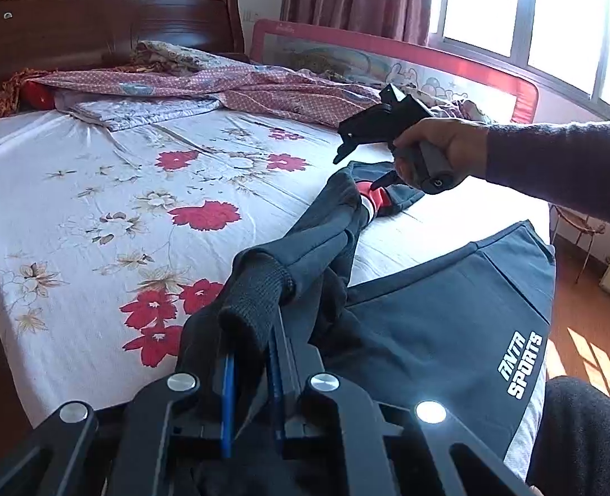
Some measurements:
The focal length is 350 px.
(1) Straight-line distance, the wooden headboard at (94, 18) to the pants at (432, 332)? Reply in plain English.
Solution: They're about 192.1 cm apart.
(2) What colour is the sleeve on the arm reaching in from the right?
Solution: The sleeve is a dark purplish grey.
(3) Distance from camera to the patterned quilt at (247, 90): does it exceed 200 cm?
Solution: No.
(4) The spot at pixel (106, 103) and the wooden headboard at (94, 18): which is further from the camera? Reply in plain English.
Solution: The wooden headboard at (94, 18).
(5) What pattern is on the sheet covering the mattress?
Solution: The sheet has a floral pattern with large blooms, smaller flowers and leaves.
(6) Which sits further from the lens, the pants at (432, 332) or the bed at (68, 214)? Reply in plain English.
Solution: The bed, it's more distant.
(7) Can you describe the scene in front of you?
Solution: I see a bed in a sunlit room, with dark clothing laid out on it and rumpled bedding pushed towards the far side. A person's arm reaches in from the right, holding a black handheld device over the clothing. My black gripper parts are visible along the bottom of the view.
